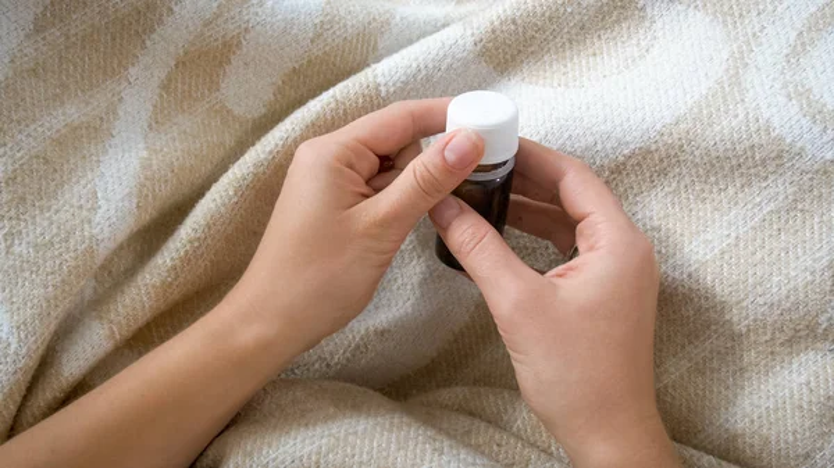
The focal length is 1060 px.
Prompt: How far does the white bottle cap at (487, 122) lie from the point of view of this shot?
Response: about 42.0 centimeters

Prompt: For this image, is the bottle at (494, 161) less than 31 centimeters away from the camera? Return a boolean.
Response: false

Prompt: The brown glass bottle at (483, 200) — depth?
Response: about 46.5 centimeters

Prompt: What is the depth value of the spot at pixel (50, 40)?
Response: about 48.1 centimeters

